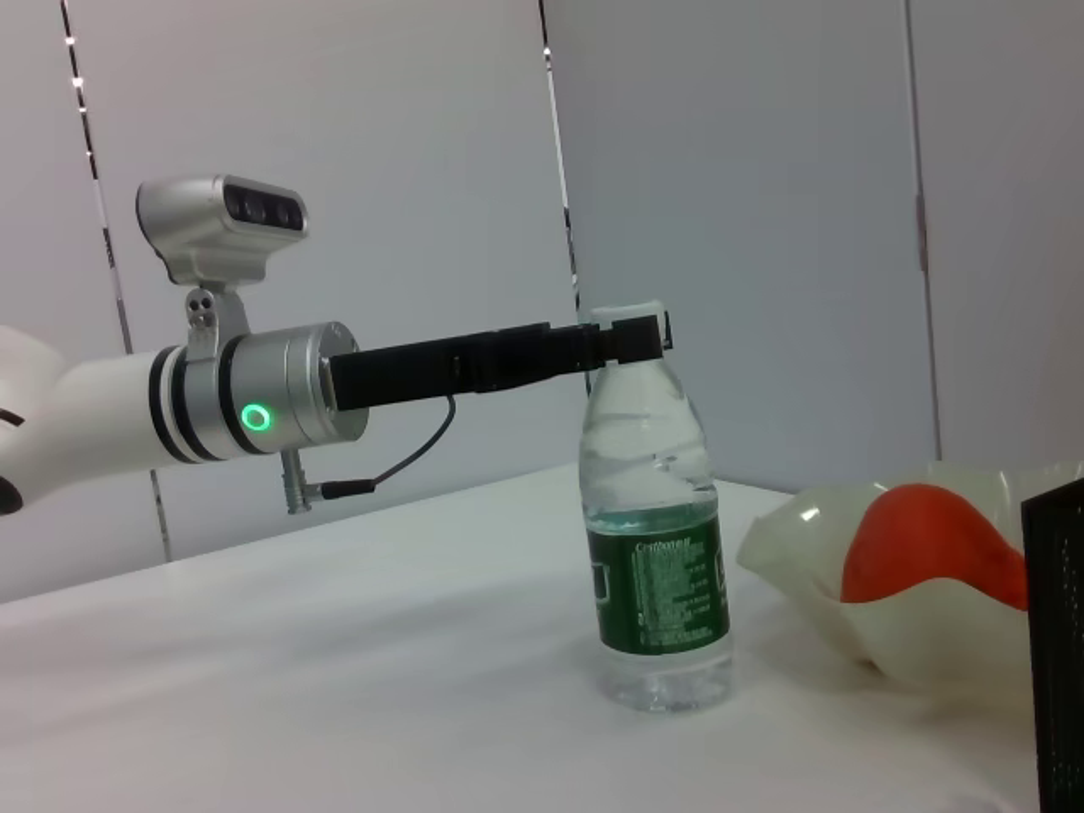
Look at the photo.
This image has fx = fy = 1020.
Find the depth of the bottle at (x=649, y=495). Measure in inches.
16.9 inches
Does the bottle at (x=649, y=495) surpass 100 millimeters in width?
no
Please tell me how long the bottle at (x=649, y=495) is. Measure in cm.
15.1 centimeters
